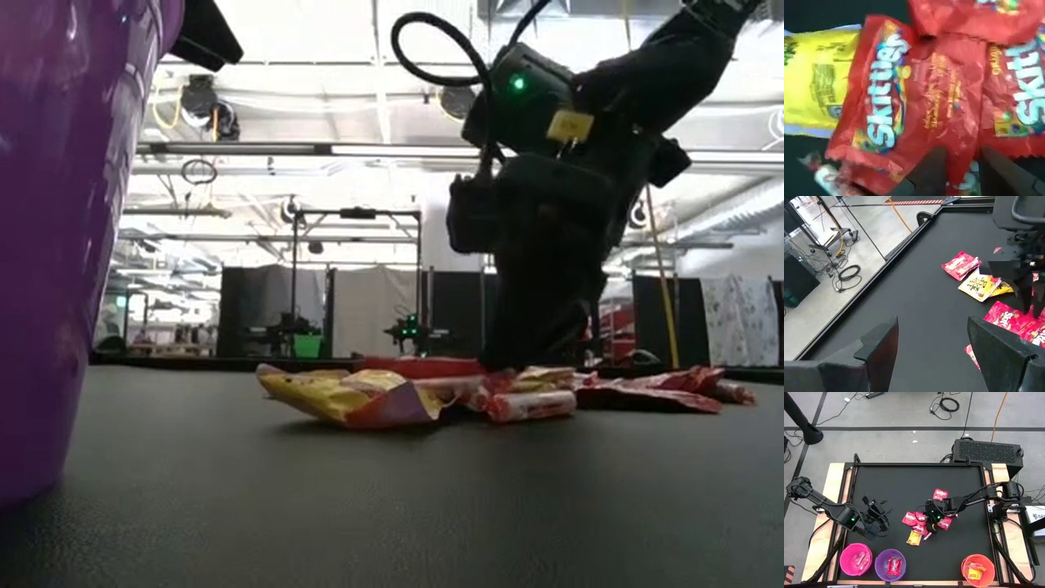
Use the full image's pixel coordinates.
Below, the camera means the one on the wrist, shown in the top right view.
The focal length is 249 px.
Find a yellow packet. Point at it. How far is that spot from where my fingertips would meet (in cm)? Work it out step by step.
Where the fingertips would meet: pixel (967, 155), depth ≈ 10.9 cm
Yellow packet: pixel (810, 78), depth ≈ 14.5 cm
Forward = object depth - fingertip depth = 14.5 - 10.9 = 3.6 cm
Right of the fingertips ≈ -8.9 cm
Down from the fingertips ≈ -3.9 cm
Distance = sqrt(forward^2 + right^2 + down^2) = sqrt(3.6^2 + (-8.9)^2 + (-3.9)^2) = 10.4 cm
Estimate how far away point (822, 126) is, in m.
0.14
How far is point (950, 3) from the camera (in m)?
0.12
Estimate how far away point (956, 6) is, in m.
0.12
